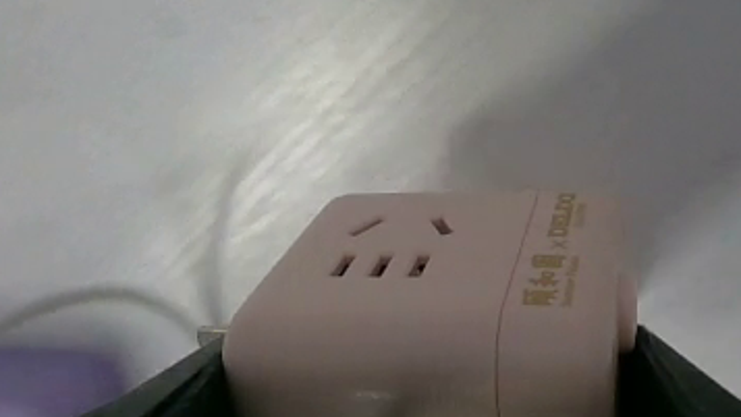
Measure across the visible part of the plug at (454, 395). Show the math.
Actual span ≈ 5.5 cm
Edges: (228, 378), (613, 408)
Span in pixels = √((613 - 228)² + (408 - 378)²) = 386 px
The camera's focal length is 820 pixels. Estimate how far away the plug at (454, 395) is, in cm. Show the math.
Depth = focal length · actual span / span in pixels = 820 · 5.5 / 386 = 11.7 cm
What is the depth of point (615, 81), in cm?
18.1
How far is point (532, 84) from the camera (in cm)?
18.5
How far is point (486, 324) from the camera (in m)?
0.11
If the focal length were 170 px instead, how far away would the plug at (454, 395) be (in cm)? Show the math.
Depth = focal length · actual span / span in pixels = 170 · 5.5 / 386 = 2.4 cm
